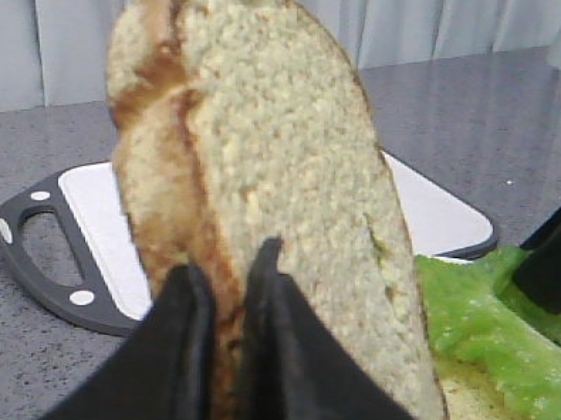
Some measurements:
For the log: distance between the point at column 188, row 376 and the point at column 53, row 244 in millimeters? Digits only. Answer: 448
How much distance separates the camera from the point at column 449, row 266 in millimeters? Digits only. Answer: 403
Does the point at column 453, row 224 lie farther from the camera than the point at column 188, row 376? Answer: yes
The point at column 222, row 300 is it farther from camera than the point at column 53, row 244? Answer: no
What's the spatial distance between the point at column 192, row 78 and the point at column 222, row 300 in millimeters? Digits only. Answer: 43
